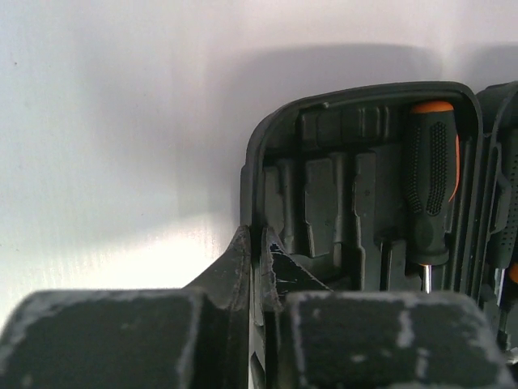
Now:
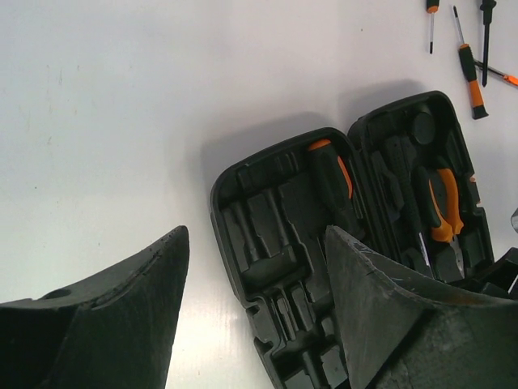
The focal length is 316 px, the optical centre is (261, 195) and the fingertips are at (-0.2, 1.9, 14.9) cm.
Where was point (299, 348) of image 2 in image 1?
out of view
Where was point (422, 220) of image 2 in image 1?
[512, 253]
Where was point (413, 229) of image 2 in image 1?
[497, 262]
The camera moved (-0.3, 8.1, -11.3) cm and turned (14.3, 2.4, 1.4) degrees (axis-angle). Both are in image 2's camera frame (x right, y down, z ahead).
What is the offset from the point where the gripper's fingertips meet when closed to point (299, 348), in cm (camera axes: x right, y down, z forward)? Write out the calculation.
In image 1: out of view, so can't triangulate
Estimated depth: about 27.6 cm
Right of the camera = (x - centre x) * depth / focal length = (299 - 261) * 27.6 / 316 = 3.3 cm
Down from the camera = (y - centre y) * depth / focal length = (348 - 195) * 27.6 / 316 = 13.4 cm
From the fingertips = (right, down, depth) - fingertips = (3.3, 13.4, 27.6) - (-0.2, 1.9, 14.9) = (3.5, 11.5, 12.7) cm
Between the fingers? no
